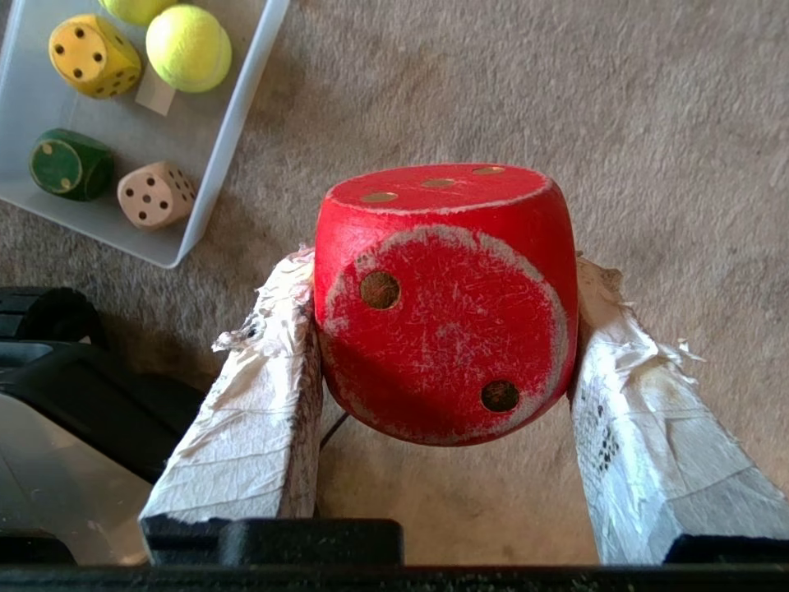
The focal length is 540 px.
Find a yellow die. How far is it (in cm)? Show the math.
Position in the image: (95, 60)
Opposite edges: (67, 81), (120, 33)
Apparent span = sqrt((120 - 67)^2 + (81 - 33)^2) = 72 px
Real span: about 6.0 cm
Distance from the camera = focal length * real span / apparent span = 540 * 6.0 / 72 = 45.0 cm
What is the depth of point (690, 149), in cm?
50.3
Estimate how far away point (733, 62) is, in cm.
48.3
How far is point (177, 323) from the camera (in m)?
0.55
